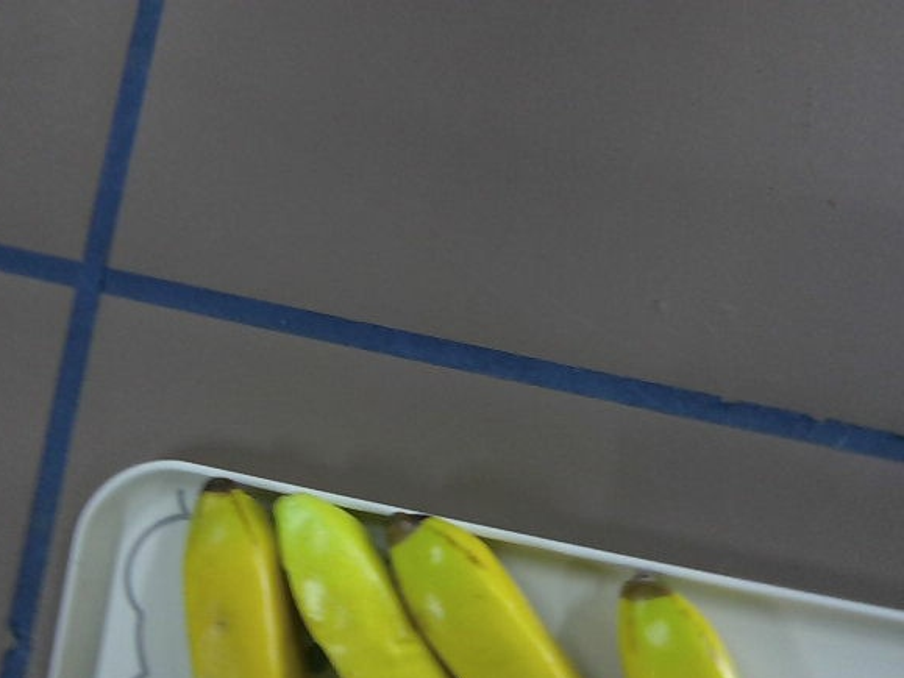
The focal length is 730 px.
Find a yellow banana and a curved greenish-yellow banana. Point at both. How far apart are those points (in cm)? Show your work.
Yellow banana: at (469, 605), depth ≈ 22.3 cm
Curved greenish-yellow banana: at (347, 600), depth ≈ 22.8 cm
Gap in the image plane ≈ 3.8 cm
Depth gap = 22.8 - 22.3 = 0.5 cm
Distance = √(gap in the image plane² + depth gap²) = √(3.8² + 0.5²) = 3.8 cm
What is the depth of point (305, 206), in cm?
27.0
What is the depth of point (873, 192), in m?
0.258
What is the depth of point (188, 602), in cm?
23.2
